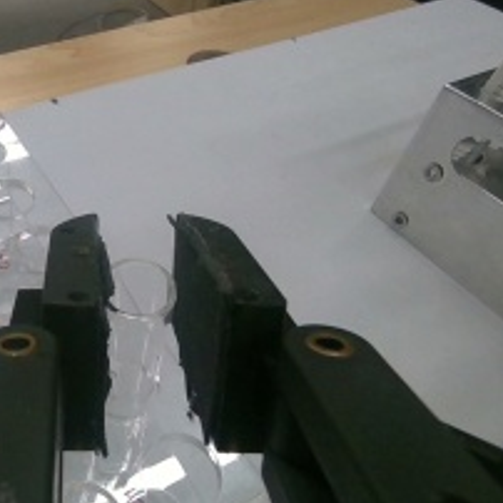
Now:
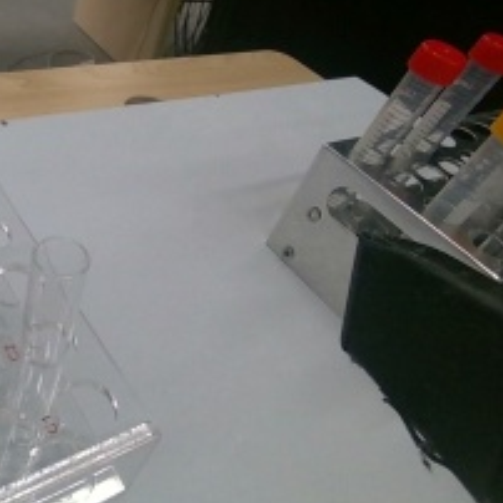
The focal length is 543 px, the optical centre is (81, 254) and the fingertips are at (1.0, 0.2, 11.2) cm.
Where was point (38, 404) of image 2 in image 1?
[121, 469]
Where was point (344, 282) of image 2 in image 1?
[482, 252]
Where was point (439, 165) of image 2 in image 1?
out of view
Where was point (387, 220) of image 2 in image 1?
out of view
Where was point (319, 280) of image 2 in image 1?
[444, 250]
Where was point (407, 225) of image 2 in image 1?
out of view
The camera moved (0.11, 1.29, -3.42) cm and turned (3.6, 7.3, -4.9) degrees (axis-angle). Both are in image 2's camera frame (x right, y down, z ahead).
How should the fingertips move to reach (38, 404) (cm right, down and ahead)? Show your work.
Match in image 1: (121, 469)
Lens distortion: small
Corrected for the turn = (121, 469) rotated by (-3.6, -7.3, 4.9) degrees = (31, 509)
Parallax in y = 509 − 404 = 105 px
Pixels from centre = 509 − 254 = 255 px
Depth = (focal length × move down − pixels from centre × move ahead) / parallax = (543 × 1.29 − 255 × (-3.42)) / 105 = (700.47 − (-872.1)) / 105 = 1572.57 / 105 = 15.0 cm
Right of the camera = (x − centre x) × depth / focal length = (38 − 81) × 15.0 / 543 = -1.2 cm
Down from the camera = (y − centre y) × depth / focal length = (404 − 254) × 15.0 / 543 = 4.1 cm
From the fingertips = (right, down, depth) − fingertips = (-1.2, 4.1, 15.0) − (1.0, 0.2, 11.2) = (-2.2, 3.9, 3.8) cm
Between the fingers? no
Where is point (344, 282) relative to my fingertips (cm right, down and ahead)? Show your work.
Match in image 1: (482, 252)
Lens distortion: small
Corrected for the turn = (482, 252) rotated by (-3.6, -7.3, 4.9) degrees = (382, 314)
Parallax in x = 382 − 344 = 38 px
Pixels from centre = 382 − 81 = 301 px
Depth = (focal length × move right − pixels from centre × move ahead) / parallax = (543 × 0.11 − 301 × (-3.42)) / 38 = (59.73 − (-1029.42)) / 38 = 1089.15 / 38 = 28.7 cm
Right of the camera = (x − centre x) × depth / focal length = (344 − 81) × 28.7 / 543 = 13.9 cm
Down from the camera = (y − centre y) × depth / focal length = (282 − 254) × 28.7 / 543 = 1.5 cm
From the fingertips = (right, down, depth) − fingertips = (13.9, 1.5, 28.7) − (1.0, 0.2, 11.2) = (12.9, 1.3, 17.5) cm
Between the fingers? no
